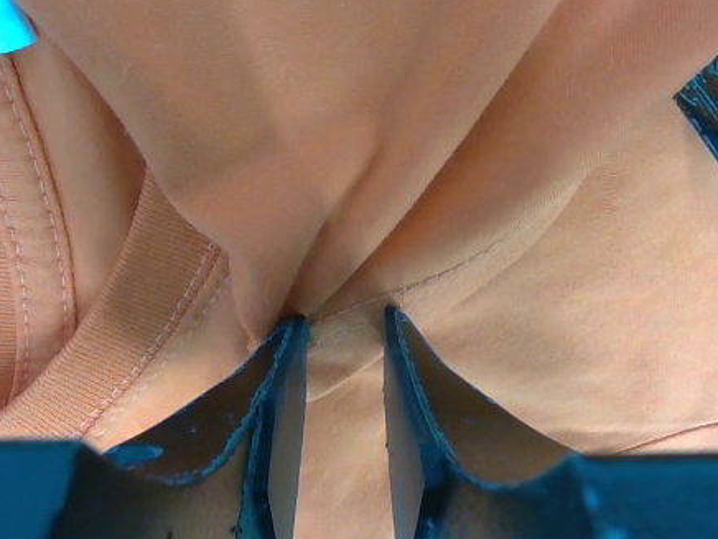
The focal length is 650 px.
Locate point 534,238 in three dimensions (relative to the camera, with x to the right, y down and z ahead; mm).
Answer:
(40, -7, 148)

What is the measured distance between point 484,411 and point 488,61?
6.1cm

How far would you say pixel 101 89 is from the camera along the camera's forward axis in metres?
0.105

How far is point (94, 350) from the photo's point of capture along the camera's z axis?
5.32 inches

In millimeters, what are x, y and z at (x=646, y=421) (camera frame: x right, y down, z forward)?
(84, 44, 192)

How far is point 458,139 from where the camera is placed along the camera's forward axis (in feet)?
0.399

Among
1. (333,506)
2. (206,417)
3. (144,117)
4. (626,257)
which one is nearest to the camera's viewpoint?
(206,417)

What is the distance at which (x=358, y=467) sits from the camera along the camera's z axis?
0.179m

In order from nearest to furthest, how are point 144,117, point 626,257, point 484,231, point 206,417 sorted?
point 206,417
point 144,117
point 484,231
point 626,257

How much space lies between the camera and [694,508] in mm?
33

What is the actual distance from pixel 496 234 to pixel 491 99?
1.17 inches

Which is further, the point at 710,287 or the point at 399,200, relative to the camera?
the point at 710,287

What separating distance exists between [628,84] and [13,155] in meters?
0.113

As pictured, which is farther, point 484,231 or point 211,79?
point 484,231

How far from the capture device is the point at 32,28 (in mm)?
101

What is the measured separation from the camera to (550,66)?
0.117m

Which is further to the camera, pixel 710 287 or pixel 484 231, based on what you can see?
pixel 710 287

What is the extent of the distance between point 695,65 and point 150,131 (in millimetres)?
97

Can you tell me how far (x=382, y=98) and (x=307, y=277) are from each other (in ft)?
0.129

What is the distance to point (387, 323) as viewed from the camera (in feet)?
0.466

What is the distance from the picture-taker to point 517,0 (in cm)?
10.8

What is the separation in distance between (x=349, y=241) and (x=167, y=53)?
0.049 metres

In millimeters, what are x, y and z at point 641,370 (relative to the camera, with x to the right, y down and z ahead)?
(78, 28, 181)
